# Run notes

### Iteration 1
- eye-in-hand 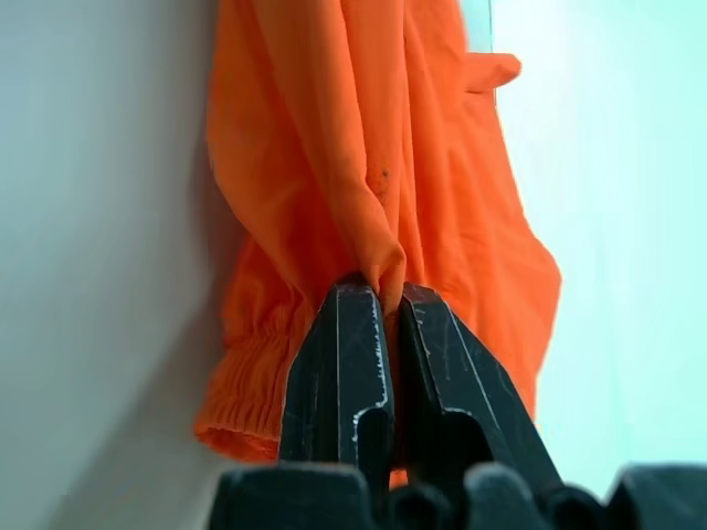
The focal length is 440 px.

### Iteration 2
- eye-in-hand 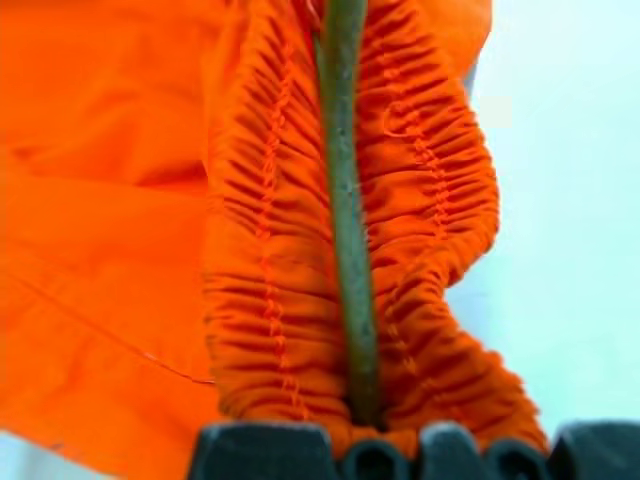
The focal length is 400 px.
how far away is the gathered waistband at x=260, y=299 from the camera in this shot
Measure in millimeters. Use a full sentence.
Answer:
The estimated depth of the gathered waistband at x=260, y=299 from the camera is 105 mm.
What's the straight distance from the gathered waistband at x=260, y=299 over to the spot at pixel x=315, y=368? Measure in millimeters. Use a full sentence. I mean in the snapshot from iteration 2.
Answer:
The direct distance between the gathered waistband at x=260, y=299 and the spot at pixel x=315, y=368 works out to 23 mm.
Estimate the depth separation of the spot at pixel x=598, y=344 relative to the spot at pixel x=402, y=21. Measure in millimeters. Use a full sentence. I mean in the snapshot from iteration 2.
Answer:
How much farther the spot at pixel x=598, y=344 is than the spot at pixel x=402, y=21 from the camera: 61 mm.
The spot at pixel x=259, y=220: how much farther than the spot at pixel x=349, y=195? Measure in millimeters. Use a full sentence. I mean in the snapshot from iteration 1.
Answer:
The camera's distance to the spot at pixel x=259, y=220 is greater than its distance to the spot at pixel x=349, y=195 by 23 mm.
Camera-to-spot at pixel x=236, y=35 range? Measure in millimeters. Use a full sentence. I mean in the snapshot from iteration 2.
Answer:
The spot at pixel x=236, y=35 is at a depth of 143 mm.
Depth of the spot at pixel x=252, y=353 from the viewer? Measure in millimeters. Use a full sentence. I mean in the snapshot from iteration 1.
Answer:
The spot at pixel x=252, y=353 sits 110 mm from the camera.
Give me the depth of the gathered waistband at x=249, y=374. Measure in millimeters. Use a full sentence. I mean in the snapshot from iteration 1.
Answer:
The distance between the lens and the gathered waistband at x=249, y=374 is 107 mm.
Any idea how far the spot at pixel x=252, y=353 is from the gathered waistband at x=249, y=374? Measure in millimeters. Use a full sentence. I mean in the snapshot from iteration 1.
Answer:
The gathered waistband at x=249, y=374 lies at a distance from the spot at pixel x=252, y=353 of about 5 mm.
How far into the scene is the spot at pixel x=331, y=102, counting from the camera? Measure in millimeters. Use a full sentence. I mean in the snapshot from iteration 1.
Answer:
The spot at pixel x=331, y=102 is at a depth of 88 mm.
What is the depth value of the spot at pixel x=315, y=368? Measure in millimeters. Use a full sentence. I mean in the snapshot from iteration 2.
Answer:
The spot at pixel x=315, y=368 appears at a camera distance of 104 mm.
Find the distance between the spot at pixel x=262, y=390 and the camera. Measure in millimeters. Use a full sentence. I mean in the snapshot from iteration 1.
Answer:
The distance between the lens and the spot at pixel x=262, y=390 is 103 mm.
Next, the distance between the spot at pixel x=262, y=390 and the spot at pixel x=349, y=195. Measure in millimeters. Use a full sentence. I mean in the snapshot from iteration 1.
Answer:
The direct distance between the spot at pixel x=262, y=390 and the spot at pixel x=349, y=195 works out to 51 mm.
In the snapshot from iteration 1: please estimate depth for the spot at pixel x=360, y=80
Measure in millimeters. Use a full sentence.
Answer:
Measured from the camera, the spot at pixel x=360, y=80 is 97 mm away.
